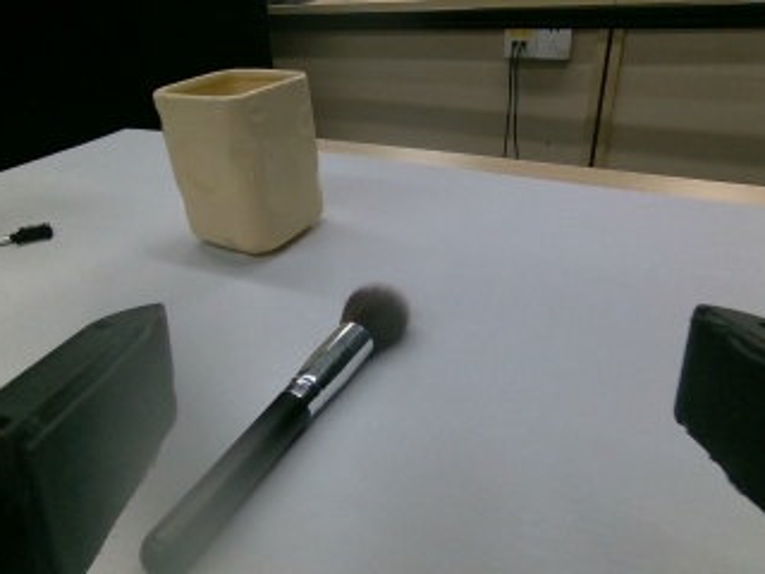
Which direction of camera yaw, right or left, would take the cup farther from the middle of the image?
right
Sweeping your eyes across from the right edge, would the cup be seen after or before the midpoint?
after
